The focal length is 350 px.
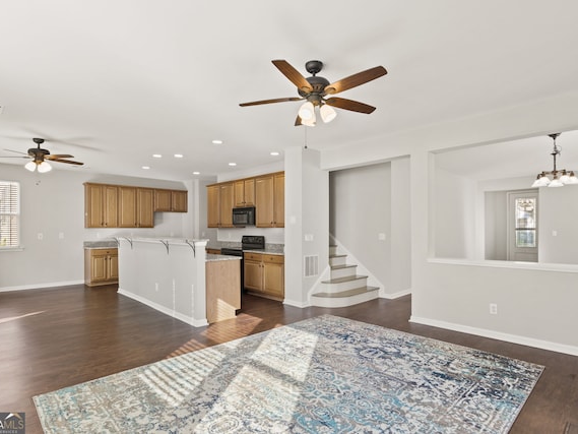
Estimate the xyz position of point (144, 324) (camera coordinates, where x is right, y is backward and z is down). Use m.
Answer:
(-1.88, -4.50, 1.40)

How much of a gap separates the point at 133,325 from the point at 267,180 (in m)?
3.50

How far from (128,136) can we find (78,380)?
3.30 metres

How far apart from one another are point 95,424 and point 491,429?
2512mm

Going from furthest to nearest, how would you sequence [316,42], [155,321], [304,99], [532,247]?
[532,247] → [155,321] → [304,99] → [316,42]

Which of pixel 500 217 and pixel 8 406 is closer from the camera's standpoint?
pixel 8 406

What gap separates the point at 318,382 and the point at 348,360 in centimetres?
57

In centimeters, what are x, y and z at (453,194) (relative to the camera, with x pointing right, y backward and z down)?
(363, -770, -49)

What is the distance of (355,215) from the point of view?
6709 mm

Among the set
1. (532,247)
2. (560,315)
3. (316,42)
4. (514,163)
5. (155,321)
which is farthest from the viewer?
(532,247)

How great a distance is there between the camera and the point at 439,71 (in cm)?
290

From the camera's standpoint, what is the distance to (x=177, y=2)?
2.01 meters

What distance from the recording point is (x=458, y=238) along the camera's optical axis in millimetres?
7766

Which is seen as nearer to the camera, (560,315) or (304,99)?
(304,99)

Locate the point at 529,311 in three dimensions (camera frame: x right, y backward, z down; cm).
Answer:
(259, -377, 102)

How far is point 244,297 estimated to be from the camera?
643 centimetres

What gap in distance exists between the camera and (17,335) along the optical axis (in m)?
4.05

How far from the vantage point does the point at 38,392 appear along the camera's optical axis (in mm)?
2638

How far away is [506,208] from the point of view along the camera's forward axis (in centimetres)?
931

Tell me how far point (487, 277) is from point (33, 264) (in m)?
8.24

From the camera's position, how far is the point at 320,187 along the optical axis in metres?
5.97

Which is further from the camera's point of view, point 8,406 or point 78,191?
point 78,191

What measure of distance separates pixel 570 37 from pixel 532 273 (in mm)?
2412
